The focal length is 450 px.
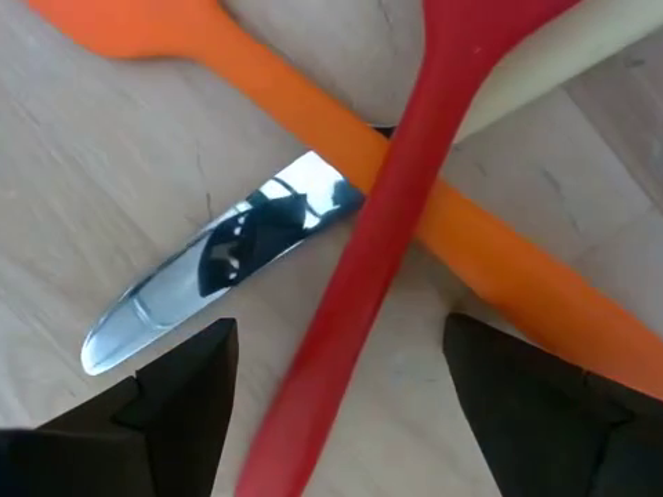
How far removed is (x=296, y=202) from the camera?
98 mm

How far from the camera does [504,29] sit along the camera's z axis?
0.270 ft

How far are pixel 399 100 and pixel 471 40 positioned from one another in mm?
17

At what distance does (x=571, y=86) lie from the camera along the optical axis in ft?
0.298

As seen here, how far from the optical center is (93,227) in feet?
0.341

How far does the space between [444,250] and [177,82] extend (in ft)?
0.220

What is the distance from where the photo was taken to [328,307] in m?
0.099

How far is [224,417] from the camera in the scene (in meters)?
0.091

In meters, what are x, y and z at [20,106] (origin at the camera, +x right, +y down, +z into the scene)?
(-0.071, -0.032, 0.097)

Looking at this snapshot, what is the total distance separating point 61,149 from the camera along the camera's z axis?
0.099 metres

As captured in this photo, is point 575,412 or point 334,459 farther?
point 334,459

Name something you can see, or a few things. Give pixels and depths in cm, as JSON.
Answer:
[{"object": "cream-handled knife", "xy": [213, 262], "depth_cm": 10.3}, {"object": "orange spatula", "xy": [265, 76], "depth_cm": 8.9}]

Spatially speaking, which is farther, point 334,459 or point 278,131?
point 334,459

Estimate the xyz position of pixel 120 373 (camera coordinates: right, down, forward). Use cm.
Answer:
(-5.6, 3.4, 11.5)

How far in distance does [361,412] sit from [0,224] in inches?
4.02

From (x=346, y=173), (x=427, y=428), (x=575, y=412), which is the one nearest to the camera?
(x=575, y=412)

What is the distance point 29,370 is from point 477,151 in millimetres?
127

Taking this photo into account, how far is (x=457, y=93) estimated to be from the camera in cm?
8.5
